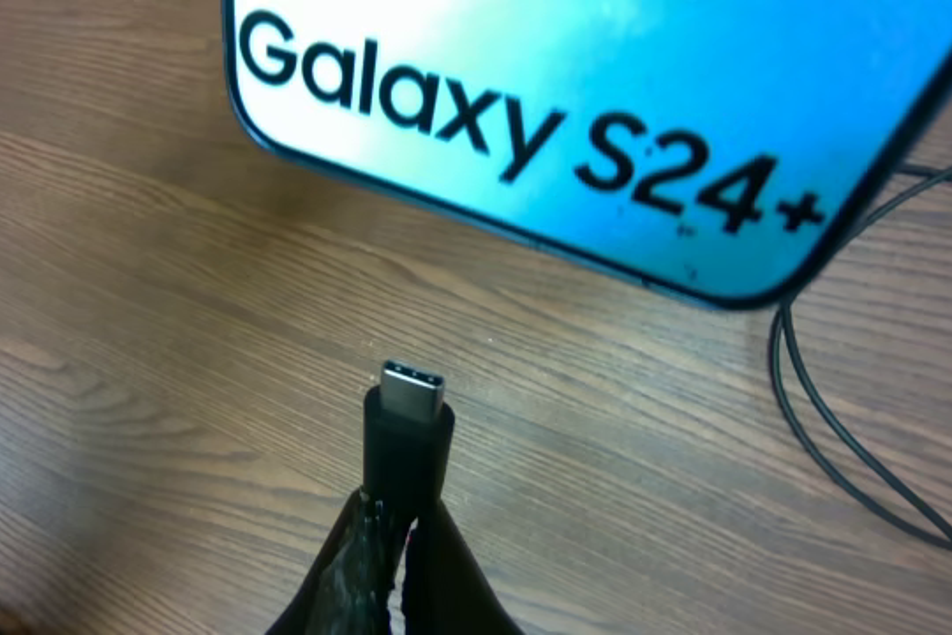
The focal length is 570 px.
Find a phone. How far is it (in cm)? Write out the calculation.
Location: (669, 138)
Endpoints: (279, 154), (903, 154)
Size in pixels = 903 - 279 = 624 px
True size ~ 6.8 cm
Distance = focal length * true size / size in pixels = 570 * 6.8 / 624 = 6.2 cm
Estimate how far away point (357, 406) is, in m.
0.384
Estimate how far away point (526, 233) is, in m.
0.069
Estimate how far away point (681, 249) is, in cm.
6.2
